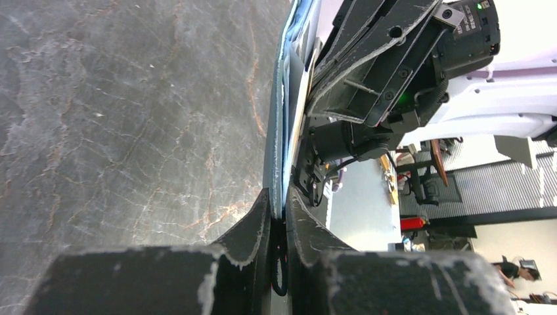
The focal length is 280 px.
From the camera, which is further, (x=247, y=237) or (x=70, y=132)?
(x=70, y=132)

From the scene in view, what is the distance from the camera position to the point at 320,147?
0.459 metres

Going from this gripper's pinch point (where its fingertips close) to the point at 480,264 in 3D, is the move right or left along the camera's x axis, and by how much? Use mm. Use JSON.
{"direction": "right", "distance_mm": 25}

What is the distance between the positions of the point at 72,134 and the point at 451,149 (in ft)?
15.126

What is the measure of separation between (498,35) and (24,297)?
1.250ft

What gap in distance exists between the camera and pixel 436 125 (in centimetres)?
37.8

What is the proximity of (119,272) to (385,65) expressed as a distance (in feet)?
0.686

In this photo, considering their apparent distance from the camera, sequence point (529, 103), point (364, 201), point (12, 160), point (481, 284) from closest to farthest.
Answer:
point (481, 284), point (12, 160), point (529, 103), point (364, 201)

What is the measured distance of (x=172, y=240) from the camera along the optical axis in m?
0.233

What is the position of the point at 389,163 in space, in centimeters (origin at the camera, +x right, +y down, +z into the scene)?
(35.5, 1.8, 95.1)

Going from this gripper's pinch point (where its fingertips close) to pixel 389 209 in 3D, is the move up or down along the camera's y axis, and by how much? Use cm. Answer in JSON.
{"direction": "down", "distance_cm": 12.9}

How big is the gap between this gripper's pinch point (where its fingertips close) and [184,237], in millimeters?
135

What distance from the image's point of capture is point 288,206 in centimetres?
11.1

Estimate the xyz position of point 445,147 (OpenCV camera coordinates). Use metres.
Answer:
(2.345, -0.150, 4.074)

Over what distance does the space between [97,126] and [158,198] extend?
0.070 meters

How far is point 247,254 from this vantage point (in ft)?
0.227

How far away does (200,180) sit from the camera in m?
0.272

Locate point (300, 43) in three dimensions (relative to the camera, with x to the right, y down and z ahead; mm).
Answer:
(7, -49, 121)

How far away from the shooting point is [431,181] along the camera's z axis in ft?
11.813

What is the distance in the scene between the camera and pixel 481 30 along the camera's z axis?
9.48 inches

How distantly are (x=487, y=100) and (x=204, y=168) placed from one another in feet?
1.083

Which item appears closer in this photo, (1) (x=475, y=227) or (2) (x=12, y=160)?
(2) (x=12, y=160)

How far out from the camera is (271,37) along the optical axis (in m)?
0.464

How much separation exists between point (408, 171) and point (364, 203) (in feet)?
11.020

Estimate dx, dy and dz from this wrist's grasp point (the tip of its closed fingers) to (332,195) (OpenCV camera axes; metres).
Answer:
(0.090, 0.048, 0.362)

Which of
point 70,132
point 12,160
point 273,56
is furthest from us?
point 273,56

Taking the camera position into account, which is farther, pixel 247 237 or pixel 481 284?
pixel 247 237
